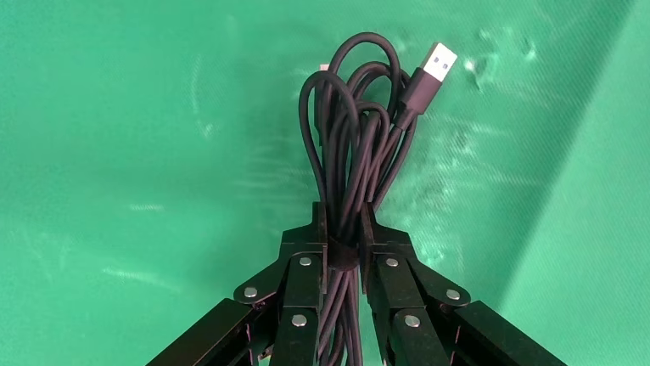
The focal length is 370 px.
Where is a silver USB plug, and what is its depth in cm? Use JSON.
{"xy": [434, 66], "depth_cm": 16.1}
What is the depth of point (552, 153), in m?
0.170
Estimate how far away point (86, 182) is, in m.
0.194
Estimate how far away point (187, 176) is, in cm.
18.8
